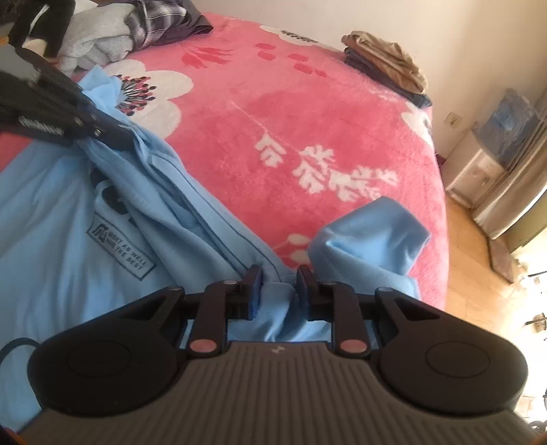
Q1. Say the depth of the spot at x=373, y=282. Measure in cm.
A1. ~12.3 cm.

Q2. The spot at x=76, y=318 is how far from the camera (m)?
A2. ~0.121 m.

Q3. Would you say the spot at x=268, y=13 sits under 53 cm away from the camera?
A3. No.

